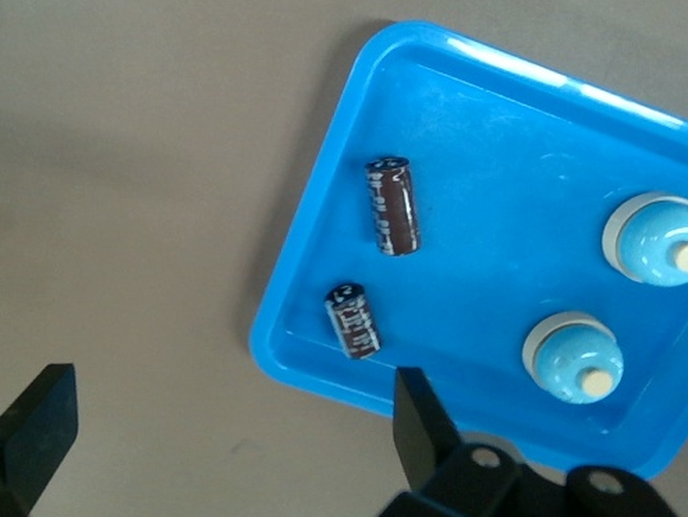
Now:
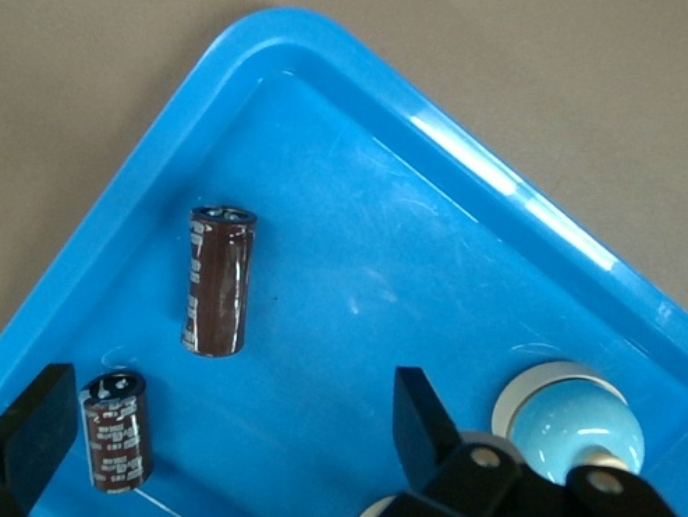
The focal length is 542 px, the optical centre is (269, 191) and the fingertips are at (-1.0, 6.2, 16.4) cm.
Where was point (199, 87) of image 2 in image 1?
[355, 91]
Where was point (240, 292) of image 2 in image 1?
[410, 210]
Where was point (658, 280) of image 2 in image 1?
out of view
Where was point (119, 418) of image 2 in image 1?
[355, 310]
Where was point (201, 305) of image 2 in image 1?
[391, 224]
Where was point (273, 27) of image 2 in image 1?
[390, 38]
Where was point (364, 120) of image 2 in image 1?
[459, 75]
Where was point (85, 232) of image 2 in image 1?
[308, 200]
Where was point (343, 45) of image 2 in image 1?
[437, 34]
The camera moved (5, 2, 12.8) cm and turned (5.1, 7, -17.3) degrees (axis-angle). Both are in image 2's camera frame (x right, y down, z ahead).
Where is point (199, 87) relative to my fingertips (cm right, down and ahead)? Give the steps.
Match in image 1: (355, 91)
Lens distortion: small
Without the rotation = (355, 91) rotated by (-5.1, -7, 17.3) degrees = (306, 160)
Shift in x = 306 - 199 = 107 px
Pixels from centre = 306 - 269 = 37 px
Depth = (focal length × move right - pixels from centre × move ahead) / shift = (542 × 5 - 37 × 12.8) / 107 = (2710 - 473.6) / 107 = 2236.4 / 107 = 20.9 cm
Right of the camera = (x - centre x) × depth / focal length = (199 - 269) × 20.9 / 542 = -2.7 cm
Down from the camera = (y - centre y) × depth / focal length = (87 - 191) × 20.9 / 542 = -4.0 cm
From the fingertips = (right, down, depth) - fingertips = (-2.7, -4.0, 20.9) - (-1.0, 6.2, 16.4) = (-1.7, -10.2, 4.5) cm
Is that point where the fingertips would close? no
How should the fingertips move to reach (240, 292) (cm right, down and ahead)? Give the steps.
Match in image 1: (410, 210)
Lens distortion: small
Without the rotation = (410, 210) rotated by (-5.1, -7, 17.3) degrees = (324, 288)
Shift in x = 324 - 240 = 84 px
Pixels from centre = 324 - 269 = 55 px
Depth = (focal length × move right - pixels from centre × move ahead) / shift = (542 × 5 - 55 × 12.8) / 84 = (2710 - 704) / 84 = 2006 / 84 = 23.9 cm
Right of the camera = (x - centre x) × depth / focal length = (240 - 269) × 23.9 / 542 = -1.3 cm
Down from the camera = (y - centre y) × depth / focal length = (292 - 191) × 23.9 / 542 = 4.5 cm
From the fingertips = (right, down, depth) - fingertips = (-1.3, 4.5, 23.9) - (-1.0, 6.2, 16.4) = (-0.3, -1.7, 7.5) cm
Is that point where the fingertips would close? no
